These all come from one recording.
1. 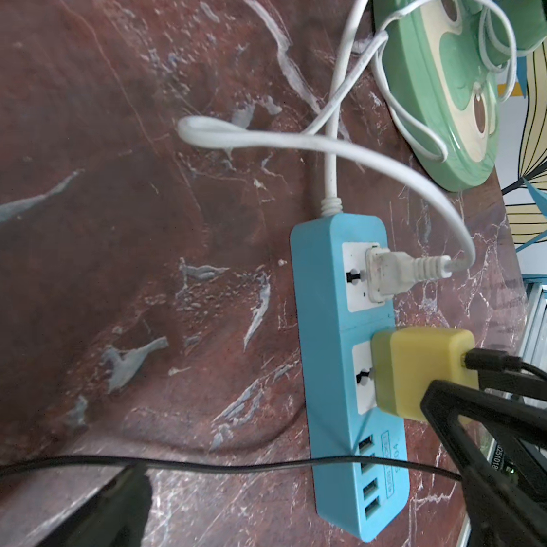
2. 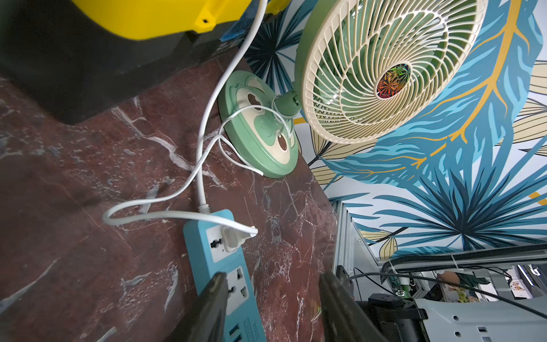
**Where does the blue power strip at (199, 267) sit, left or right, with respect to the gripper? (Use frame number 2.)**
Left for the blue power strip at (199, 267).

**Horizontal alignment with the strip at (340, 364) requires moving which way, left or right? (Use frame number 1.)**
My answer: right.

